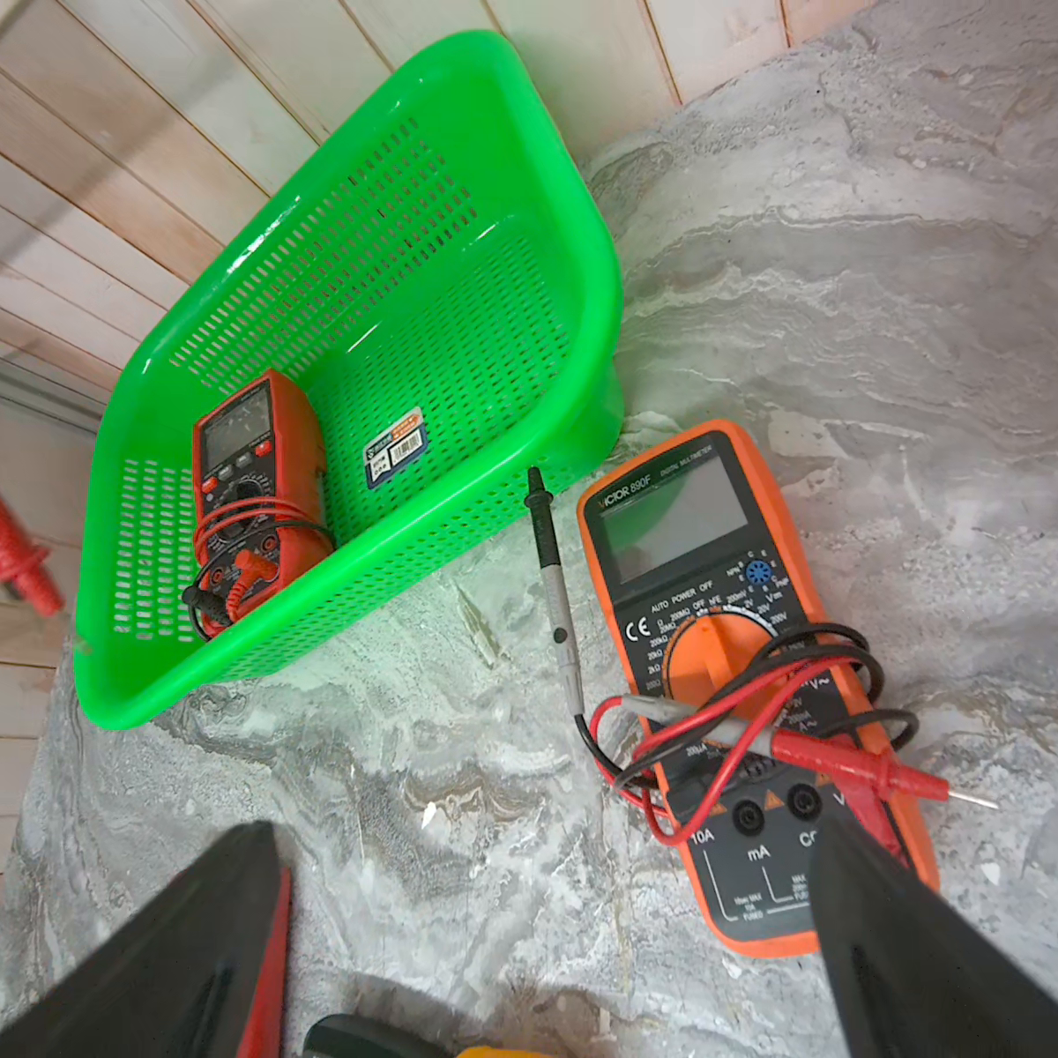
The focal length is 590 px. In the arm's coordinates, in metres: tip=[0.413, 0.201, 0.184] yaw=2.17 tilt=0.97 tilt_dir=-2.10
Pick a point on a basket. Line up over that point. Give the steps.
Basket: pixel (420, 280)
Spot straight below the gripper: (757, 817)
Offset right in the image: about -0.194 m
Offset up in the image: about 0.309 m
Image right, in the arm's axes = (cos(yaw), sin(yaw)) = (cos(2.17), sin(2.17)) = (-0.564, 0.826)
Image up, in the arm's axes = (-sin(yaw), cos(yaw)) = (-0.826, -0.564)
Move = offset right * image right + offset up * image up = -0.194 * (-0.564, 0.826) + 0.309 * (-0.826, -0.564) = (-0.146, -0.335) m
Target = tip + move = (0.413, 0.201) + (-0.146, -0.335) = (0.267, -0.134) m
Distance to move = sqrt((-0.146)^2 + (-0.335)^2) = 0.365 m
Lined up before moving (within 0.02 m)? 0.365 >= 0.02, so no
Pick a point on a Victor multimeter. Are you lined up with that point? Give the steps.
Victor multimeter: pixel (690, 538)
Spot straight below the gripper: (757, 817)
Offset right in the image: about -0.013 m
Offset up in the image: about 0.095 m
Image right, in the arm's axes = (cos(yaw), sin(yaw)) = (cos(2.17), sin(2.17)) = (-0.564, 0.826)
Image up, in the arm's axes = (-sin(yaw), cos(yaw)) = (-0.826, -0.564)
Move = offset right * image right + offset up * image up = -0.013 * (-0.564, 0.826) + 0.095 * (-0.826, -0.564) = (-0.071, -0.064) m
Target = tip + move = (0.413, 0.201) + (-0.071, -0.064) = (0.342, 0.137) m
Distance to move = sqrt((-0.071)^2 + (-0.064)^2) = 0.096 m
Lined up (within 0.02 m)? 0.096 >= 0.02, so no
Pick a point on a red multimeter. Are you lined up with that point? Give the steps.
Red multimeter: pixel (261, 538)
Spot straight below the gripper: (757, 817)
Offset right in the image: about -0.265 m
Offset up in the image: about 0.132 m
Image right, in the arm's axes = (cos(yaw), sin(yaw)) = (cos(2.17), sin(2.17)) = (-0.564, 0.826)
Image up, in the arm's axes = (-sin(yaw), cos(yaw)) = (-0.826, -0.564)
Move = offset right * image right + offset up * image up = -0.265 * (-0.564, 0.826) + 0.132 * (-0.826, -0.564) = (0.040, -0.293) m
Target = tip + move = (0.413, 0.201) + (0.040, -0.293) = (0.453, -0.092) m
Distance to move = sqrt(0.040^2 + (-0.293)^2) = 0.296 m
Lined up (within 0.02 m)? 0.296 >= 0.02, so no
